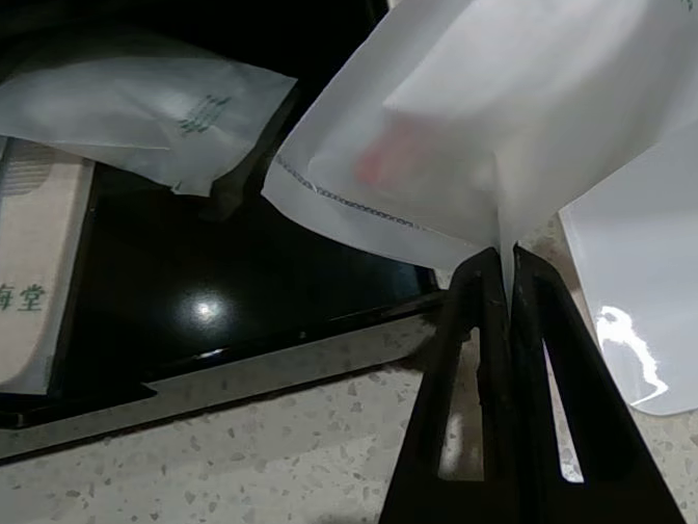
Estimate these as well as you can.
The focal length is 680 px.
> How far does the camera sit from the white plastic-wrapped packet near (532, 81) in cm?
12
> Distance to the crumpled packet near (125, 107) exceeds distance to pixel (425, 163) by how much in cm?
11
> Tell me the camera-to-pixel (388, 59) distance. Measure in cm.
14
